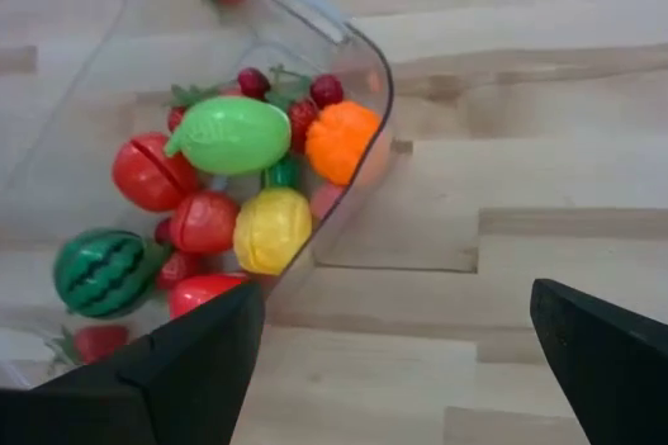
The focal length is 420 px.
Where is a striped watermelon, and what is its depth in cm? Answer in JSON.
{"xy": [100, 271], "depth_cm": 26.0}
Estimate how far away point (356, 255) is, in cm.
28.6
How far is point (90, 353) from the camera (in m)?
0.300
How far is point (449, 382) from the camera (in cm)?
27.2
